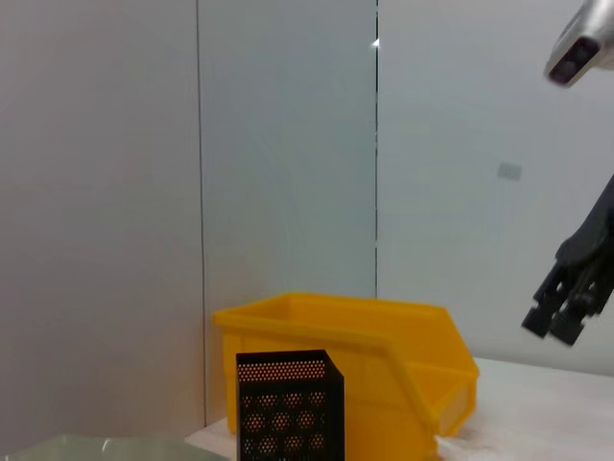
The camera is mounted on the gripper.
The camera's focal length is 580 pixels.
<question>Tell me the distance from the viewpoint to the spot at pixel [313, 347].</question>
<answer>~49.9 cm</answer>
<question>As seen in the photo, which lies farther from the camera: the spot at pixel [96, 381] or the spot at pixel [461, 153]?</question>
<answer>the spot at pixel [461, 153]</answer>
<question>Which is farther from the spot the photo was taken from, the spot at pixel [92, 56] or the spot at pixel [440, 287]?</question>
<answer>the spot at pixel [440, 287]</answer>
<question>the spot at pixel [78, 175] vs the spot at pixel [519, 143], which is further away</question>
<answer>the spot at pixel [519, 143]</answer>
<question>The spot at pixel [92, 56] is how far from the spot at pixel [96, 381]?</question>
<answer>~25.8 cm</answer>
